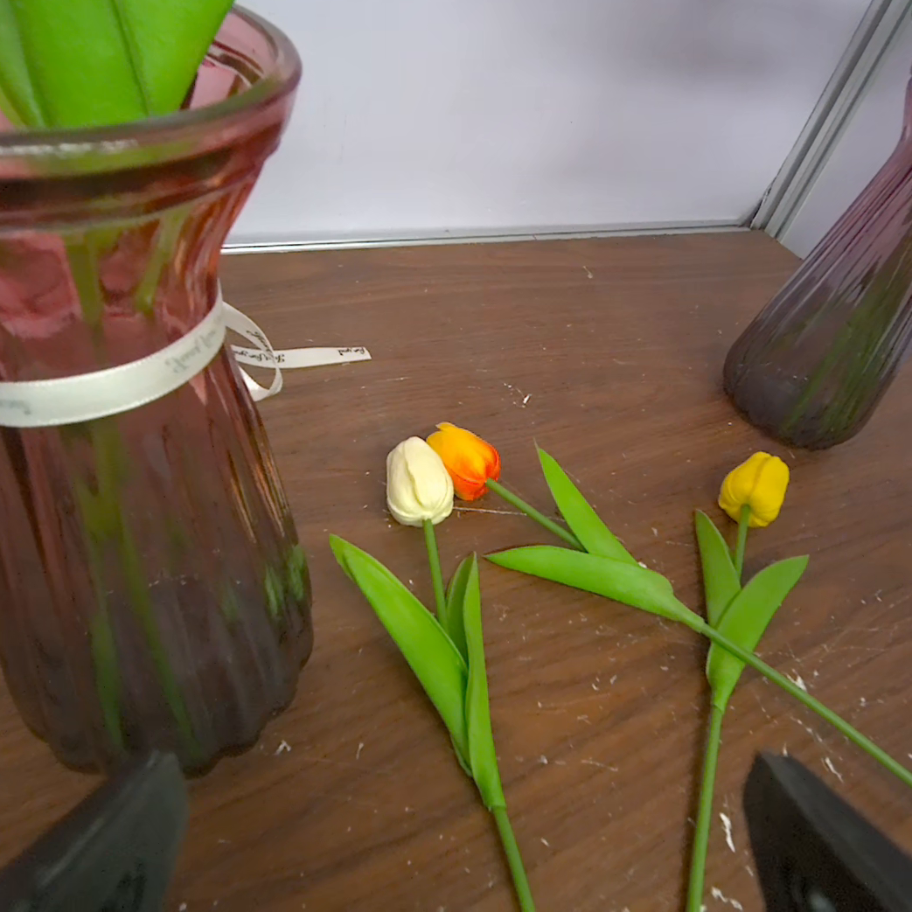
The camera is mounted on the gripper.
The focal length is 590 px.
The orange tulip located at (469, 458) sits 23.0 cm from the gripper's fingertips.
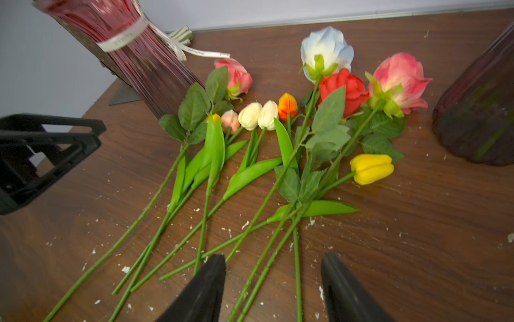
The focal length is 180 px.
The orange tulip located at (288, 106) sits 23.6 cm from the gripper's fingertips.
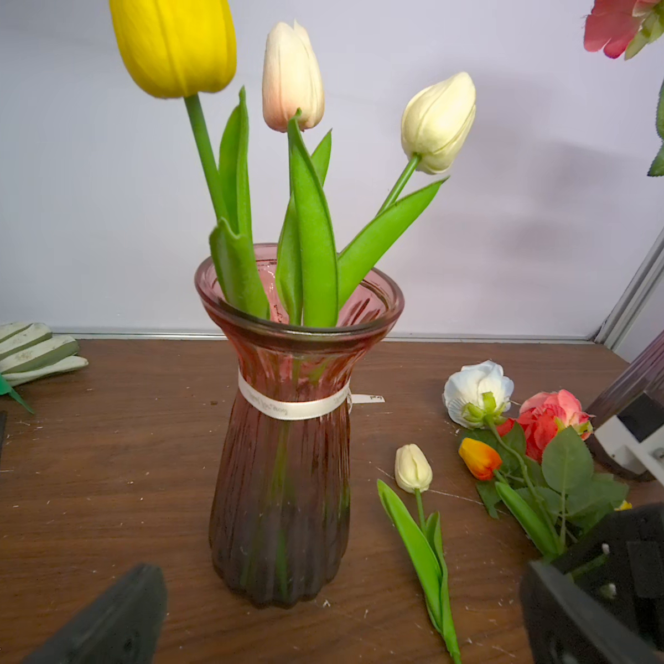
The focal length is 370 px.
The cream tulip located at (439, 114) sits 19.6 cm from the gripper's fingertips.
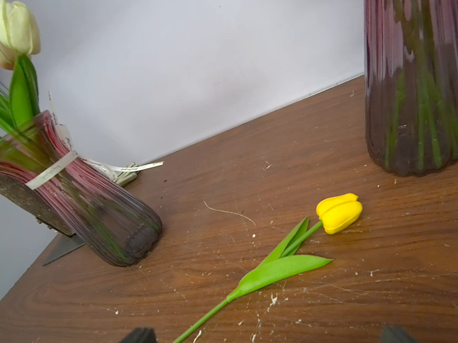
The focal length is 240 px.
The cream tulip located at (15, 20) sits 37.7 cm from the gripper's fingertips.
